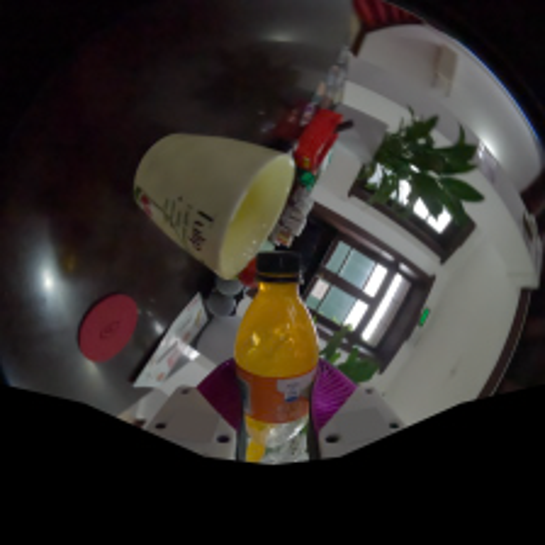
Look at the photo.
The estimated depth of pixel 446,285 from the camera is 3.446 m.
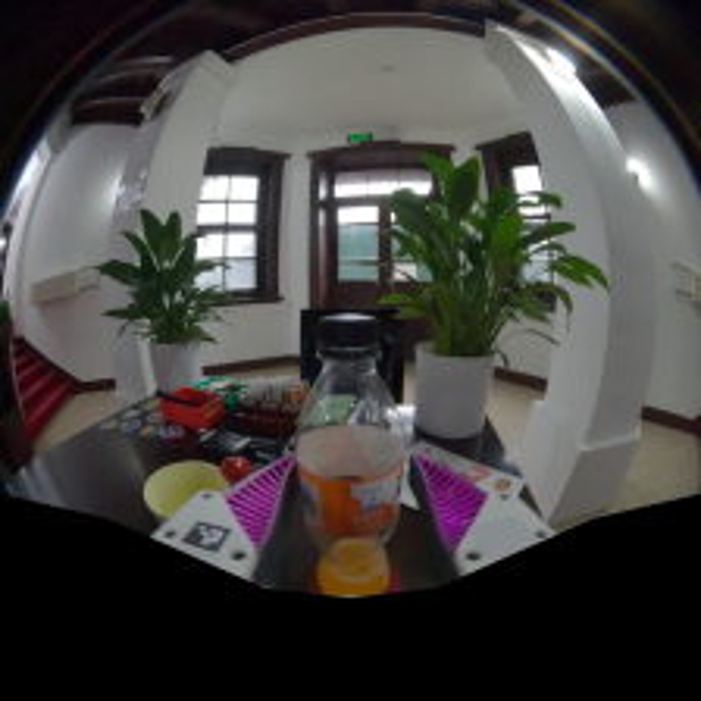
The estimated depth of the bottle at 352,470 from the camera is 0.100 m.
